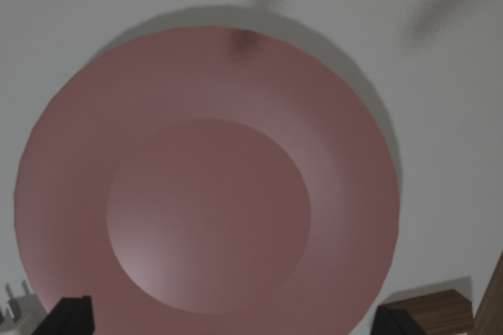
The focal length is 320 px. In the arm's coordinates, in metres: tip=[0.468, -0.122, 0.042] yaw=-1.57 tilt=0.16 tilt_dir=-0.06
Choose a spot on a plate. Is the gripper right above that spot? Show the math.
Plate: pixel (208, 207)
Going straight down, the gripper lands at: (225, 196)
Gap right in the image: about -0.011 m
Gap up in the image: about -0.008 m
Image right, in the arm's axes = (cos(yaw), sin(yaw)) = (cos(-1.57), sin(-1.57)) = (0.001, -1.000)
Image up, in the arm's axes = (-sin(yaw), cos(yaw)) = (1.000, 0.001)
Move = gap right * image right + gap up * image up = -0.011 * (0.001, -1.000) + (-0.008) * (1.000, 0.001) = (-0.008, 0.011) m
New position = tip + move = (0.468, -0.122) + (-0.008, 0.011) = (0.460, -0.111) m
Distance to move = sqrt((-0.008)^2 + 0.011^2) = 0.014 m
Lined up (within 0.02 m)? 0.014 < 0.02, so yes
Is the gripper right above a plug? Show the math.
Plug: pixel (9, 331)
Going straight down, the gripper lands at: (225, 196)
Gap right in the image: about -0.144 m
Gap up in the image: about -0.097 m
Image right, in the arm's axes = (cos(yaw), sin(yaw)) = (cos(-1.57), sin(-1.57)) = (0.001, -1.000)
Image up, in the arm's axes = (-sin(yaw), cos(yaw)) = (1.000, 0.001)
Move = gap right * image right + gap up * image up = -0.144 * (0.001, -1.000) + (-0.097) * (1.000, 0.001) = (-0.097, 0.144) m
New position = tip + move = (0.468, -0.122) + (-0.097, 0.144) = (0.371, 0.022) m
Distance to move = sqrt((-0.097)^2 + 0.144^2) = 0.174 m
Lined up (within 0.02 m)? 0.174 >= 0.02, so no
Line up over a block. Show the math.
Block: pixel (439, 312)
Going straight down, the gripper lands at: (225, 196)
Gap right in the image: about 0.158 m
Gap up in the image: about -0.076 m
Image right, in the arm's axes = (cos(yaw), sin(yaw)) = (cos(-1.57), sin(-1.57)) = (0.001, -1.000)
Image up, in the arm's axes = (-sin(yaw), cos(yaw)) = (1.000, 0.001)
Move = gap right * image right + gap up * image up = 0.158 * (0.001, -1.000) + (-0.076) * (1.000, 0.001) = (-0.076, -0.158) m
New position = tip + move = (0.468, -0.122) + (-0.076, -0.158) = (0.392, -0.280) m
Distance to move = sqrt((-0.076)^2 + (-0.158)^2) = 0.175 m
Lined up before moving (within 0.02 m)? 0.175 >= 0.02, so no
